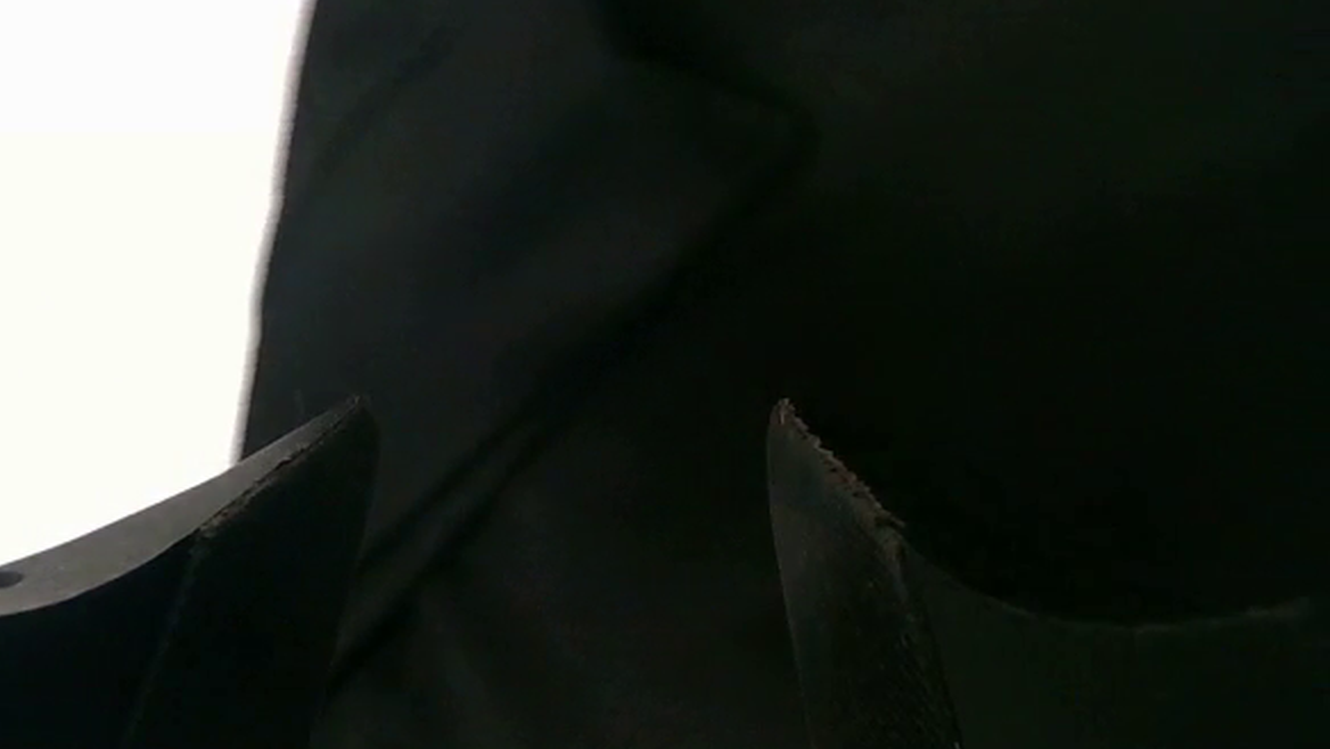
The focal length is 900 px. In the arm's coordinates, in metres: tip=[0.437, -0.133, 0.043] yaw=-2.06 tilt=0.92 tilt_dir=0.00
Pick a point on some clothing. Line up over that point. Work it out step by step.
Clothing: at (882, 94)
Spot straight below the gripper: (640, 389)
Error right in the image ≈ 0.045 m
Error up in the image ≈ 0.052 m
Image right, in the arm's axes = (cos(yaw), sin(yaw)) = (cos(-2.06), sin(-2.06)) = (-0.470, -0.883)
Image up, in the arm's axes = (-sin(yaw), cos(yaw)) = (0.883, -0.470)
Move = error right * image right + error up * image up = 0.045 * (-0.470, -0.883) + 0.052 * (0.883, -0.470) = (0.025, -0.064) m
Goal = tip + move = (0.437, -0.133) + (0.025, -0.064) = (0.462, -0.197) m
Length of the move = sqrt(0.025^2 + (-0.064)^2) = 0.069 m
Lined up already (within 0.02 m)? 0.069 >= 0.02, so no
